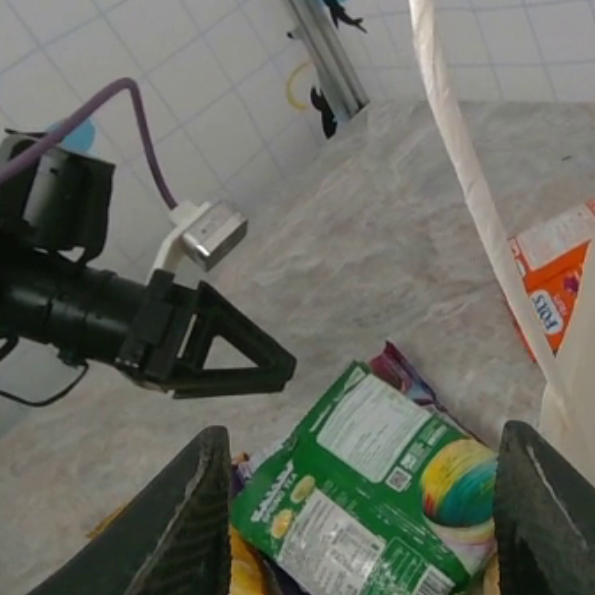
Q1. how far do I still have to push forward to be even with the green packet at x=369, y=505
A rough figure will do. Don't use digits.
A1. twenty-one centimetres

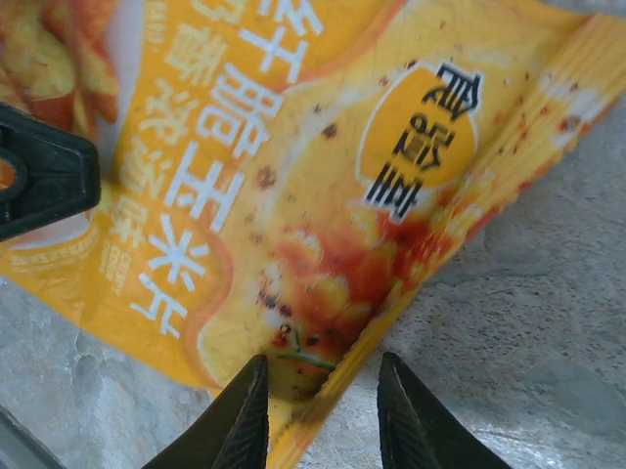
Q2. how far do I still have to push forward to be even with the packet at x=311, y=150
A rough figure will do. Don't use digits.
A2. two centimetres

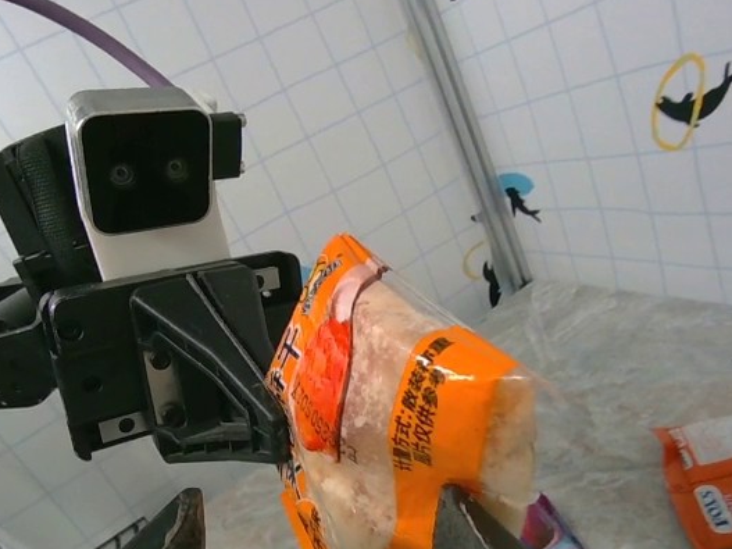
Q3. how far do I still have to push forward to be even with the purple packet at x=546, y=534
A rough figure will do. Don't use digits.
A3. twenty-five centimetres

